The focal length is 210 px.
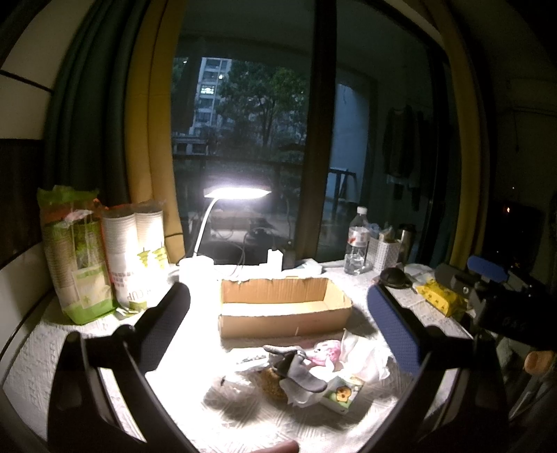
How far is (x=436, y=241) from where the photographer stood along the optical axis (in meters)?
1.027

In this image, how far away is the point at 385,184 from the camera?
0.868 m

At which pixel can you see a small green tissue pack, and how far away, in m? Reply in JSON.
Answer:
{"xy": [342, 394], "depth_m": 0.220}

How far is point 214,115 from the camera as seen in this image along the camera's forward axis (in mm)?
598

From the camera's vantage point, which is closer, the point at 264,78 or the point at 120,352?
the point at 120,352

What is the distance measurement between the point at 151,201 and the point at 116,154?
6.97 inches

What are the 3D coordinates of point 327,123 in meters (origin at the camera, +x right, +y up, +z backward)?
(0.176, 0.357, -0.676)

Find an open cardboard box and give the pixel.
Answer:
(283, 310)

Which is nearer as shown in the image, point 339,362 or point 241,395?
point 241,395

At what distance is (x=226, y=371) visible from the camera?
237 millimetres

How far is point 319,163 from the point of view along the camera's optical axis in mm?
707

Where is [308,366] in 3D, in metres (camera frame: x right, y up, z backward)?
(0.050, -0.226, -0.283)

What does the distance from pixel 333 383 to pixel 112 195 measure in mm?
613

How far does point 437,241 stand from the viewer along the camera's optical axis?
39.95 inches

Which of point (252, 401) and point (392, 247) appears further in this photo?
point (392, 247)

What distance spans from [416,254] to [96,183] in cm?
145.2

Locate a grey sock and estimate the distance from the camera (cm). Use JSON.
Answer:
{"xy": [300, 371], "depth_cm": 23.9}

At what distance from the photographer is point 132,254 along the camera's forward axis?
0.337 metres

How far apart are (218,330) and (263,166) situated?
0.522 m

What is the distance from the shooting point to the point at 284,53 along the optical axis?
1.972 ft

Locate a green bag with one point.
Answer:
(75,258)

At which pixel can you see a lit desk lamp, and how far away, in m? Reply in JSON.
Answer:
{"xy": [237, 193], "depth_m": 0.391}
